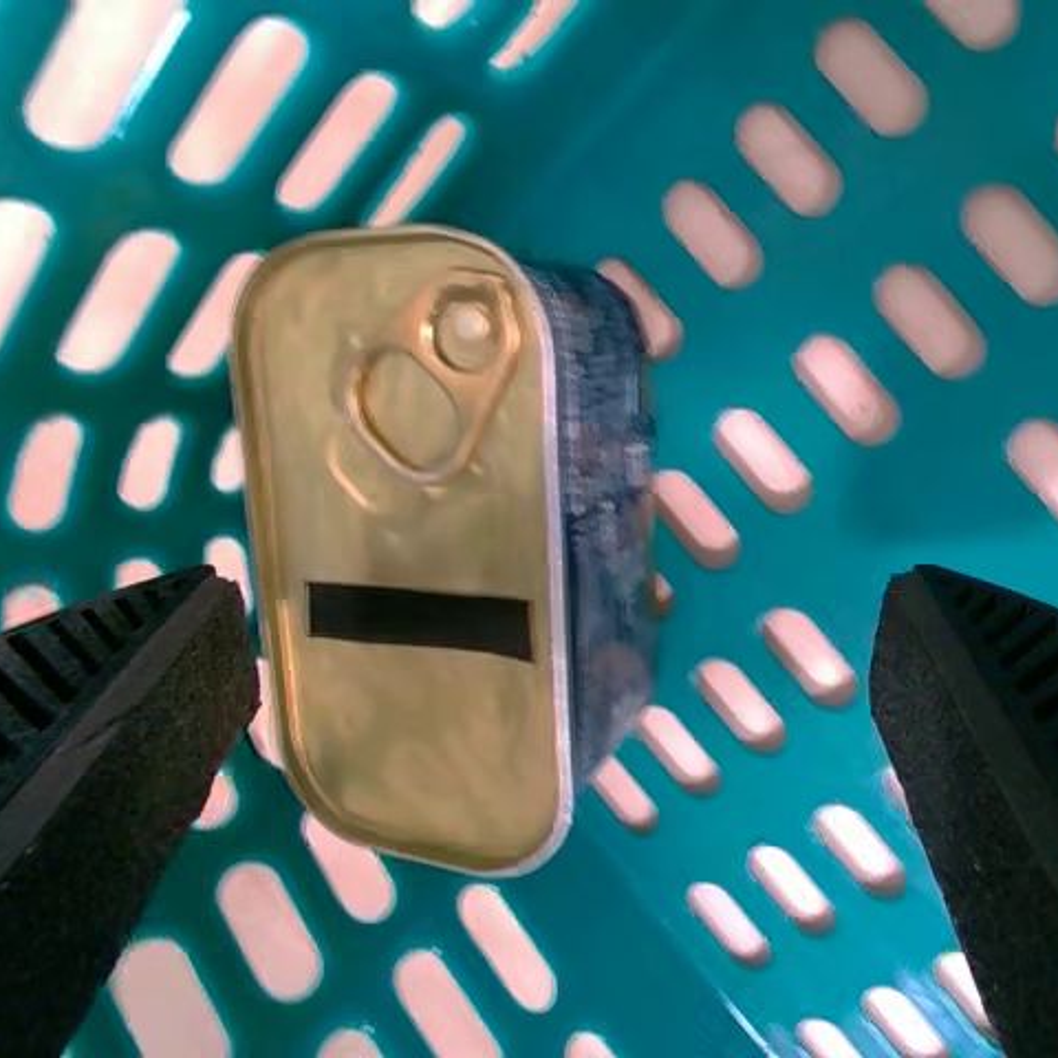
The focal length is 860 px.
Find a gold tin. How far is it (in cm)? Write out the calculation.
Location: (415, 737)
Endpoints: (385, 229), (420, 860)
Span in the image = √((420 - 385)² + (860 - 229)²) = 632 px
Actual span ≈ 10.1 cm
Depth = focal length × actual span / span in the image = 860 × 10.1 / 632 = 13.7 cm
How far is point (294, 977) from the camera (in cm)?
13.7
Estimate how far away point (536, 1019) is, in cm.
15.9
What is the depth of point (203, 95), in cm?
10.6
